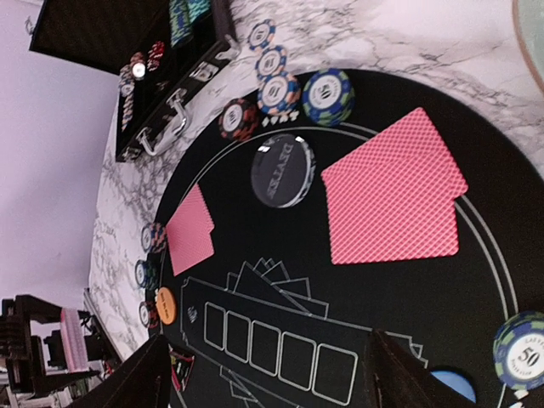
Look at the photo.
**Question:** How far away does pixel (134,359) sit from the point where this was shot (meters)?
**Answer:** Depth: 0.073 m.

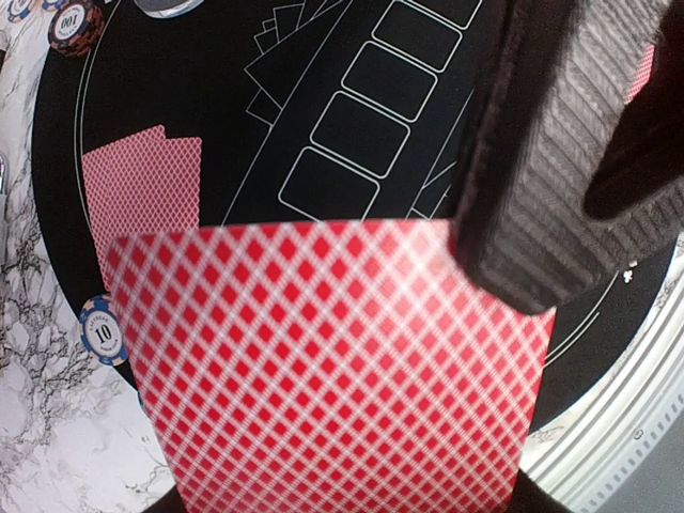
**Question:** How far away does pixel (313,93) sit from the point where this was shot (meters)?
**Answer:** Depth: 0.179 m.

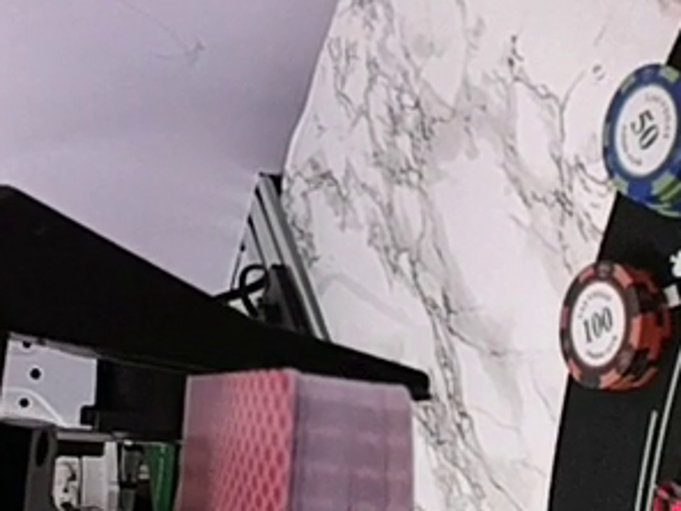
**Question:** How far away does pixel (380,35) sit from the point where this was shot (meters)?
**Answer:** Depth: 0.474 m.

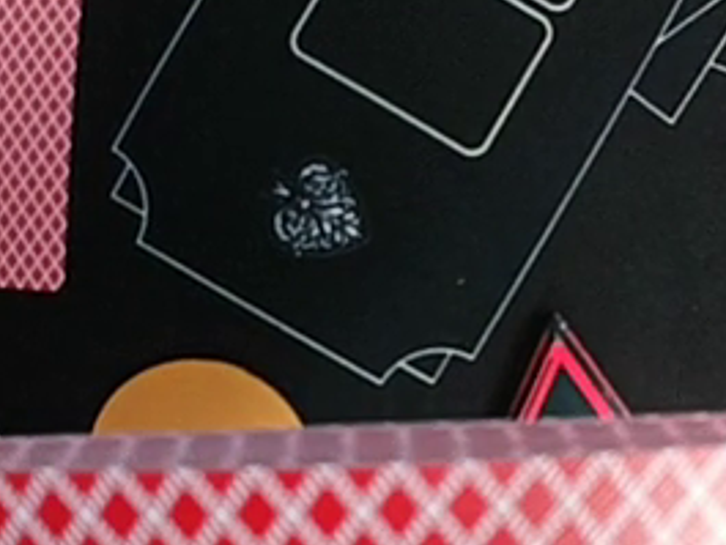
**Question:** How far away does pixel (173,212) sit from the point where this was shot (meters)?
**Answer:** Depth: 0.188 m.

